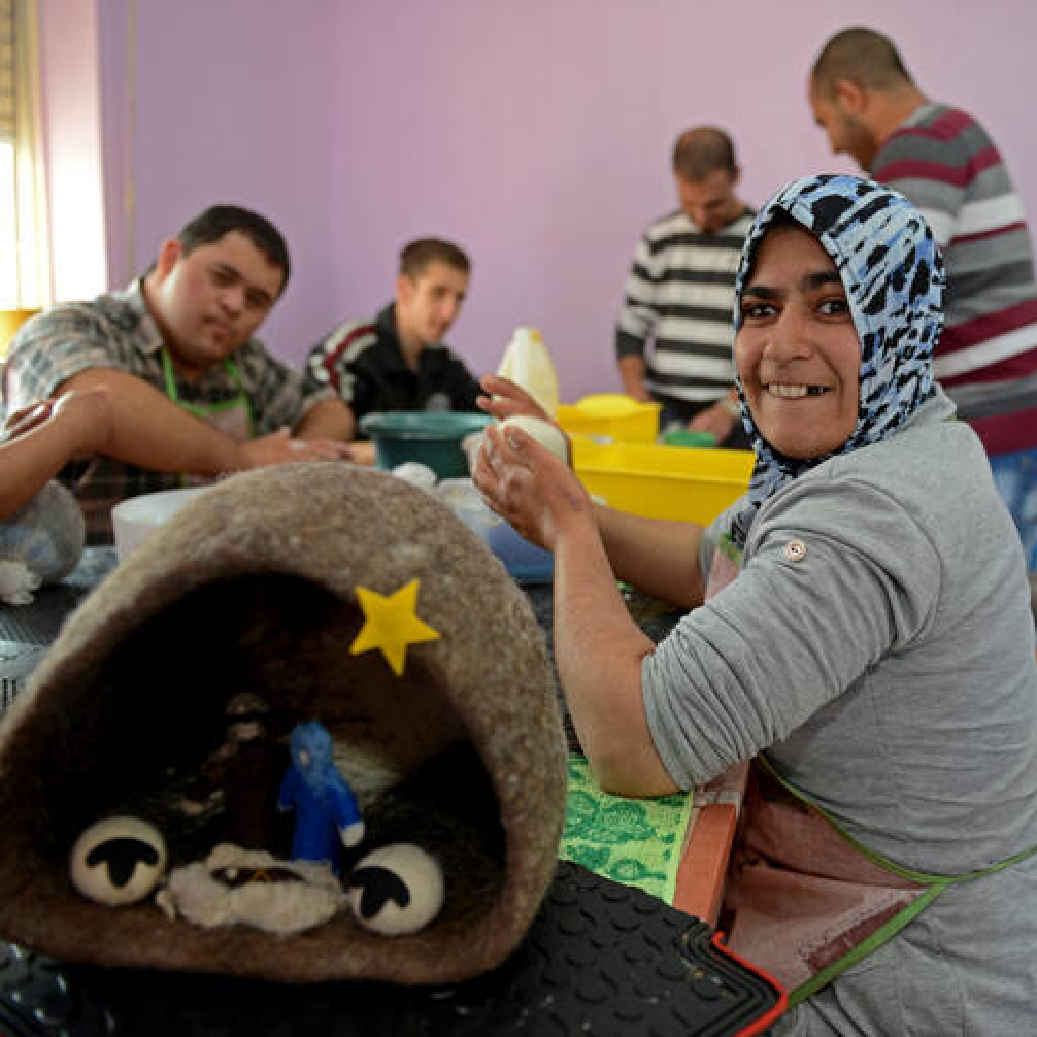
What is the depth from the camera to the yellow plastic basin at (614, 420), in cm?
198.6
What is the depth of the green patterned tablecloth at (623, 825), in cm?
73.3
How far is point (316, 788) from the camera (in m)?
0.558
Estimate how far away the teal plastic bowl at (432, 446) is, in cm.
149.8
